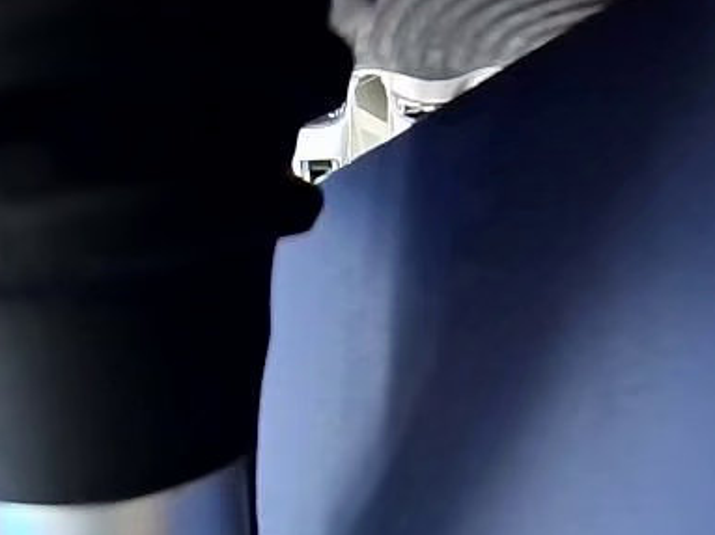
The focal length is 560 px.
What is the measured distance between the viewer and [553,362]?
0.118 metres

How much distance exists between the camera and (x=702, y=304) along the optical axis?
0.107 m

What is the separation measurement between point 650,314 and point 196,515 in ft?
0.296

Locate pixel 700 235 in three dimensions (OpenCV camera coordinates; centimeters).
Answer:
(6.4, -0.5, 11.3)

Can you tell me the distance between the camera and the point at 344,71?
90 mm

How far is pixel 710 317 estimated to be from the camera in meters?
0.105

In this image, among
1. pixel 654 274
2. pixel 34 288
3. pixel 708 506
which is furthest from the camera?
pixel 654 274

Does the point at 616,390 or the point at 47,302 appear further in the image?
the point at 616,390

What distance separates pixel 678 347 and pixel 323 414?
0.077 metres

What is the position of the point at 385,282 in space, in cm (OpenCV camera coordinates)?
(0.7, 0.4, 14.3)

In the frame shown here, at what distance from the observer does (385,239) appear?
14.6 cm

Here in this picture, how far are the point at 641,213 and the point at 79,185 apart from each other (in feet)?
0.343

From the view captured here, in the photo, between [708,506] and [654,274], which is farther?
[654,274]

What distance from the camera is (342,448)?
133mm

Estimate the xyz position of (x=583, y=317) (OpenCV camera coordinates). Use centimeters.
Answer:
(4.6, 1.1, 11.8)

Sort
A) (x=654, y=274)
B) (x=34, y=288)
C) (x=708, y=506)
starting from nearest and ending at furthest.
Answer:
(x=34, y=288) → (x=708, y=506) → (x=654, y=274)

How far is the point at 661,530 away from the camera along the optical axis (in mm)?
95

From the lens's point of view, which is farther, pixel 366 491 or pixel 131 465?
pixel 366 491

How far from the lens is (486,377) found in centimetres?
12.5

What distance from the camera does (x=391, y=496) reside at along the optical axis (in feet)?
0.407

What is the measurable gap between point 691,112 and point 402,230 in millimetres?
63

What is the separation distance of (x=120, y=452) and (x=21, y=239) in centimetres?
3.1

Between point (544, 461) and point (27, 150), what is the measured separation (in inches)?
4.01
